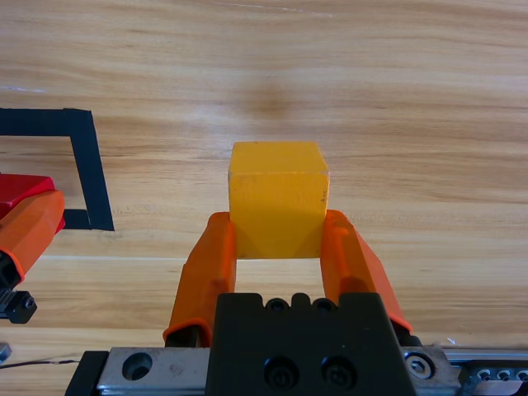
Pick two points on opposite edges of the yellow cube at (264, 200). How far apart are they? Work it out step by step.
Physical span ≈ 3.8 cm
Endpoints: (229, 200), (327, 200)
Span in the image = 327 − 229 = 98 px
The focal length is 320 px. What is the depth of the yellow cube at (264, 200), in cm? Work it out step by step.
Distance = focal length × physical span / span in the image = 320 × 3.8 / 98 = 12.4 cm
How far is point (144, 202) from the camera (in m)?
0.27
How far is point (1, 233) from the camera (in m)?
0.17
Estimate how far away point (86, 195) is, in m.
0.26
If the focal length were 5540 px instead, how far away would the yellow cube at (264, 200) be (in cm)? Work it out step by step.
Distance = focal length × physical span / span in the image = 5540 × 3.8 / 98 = 214.8 cm
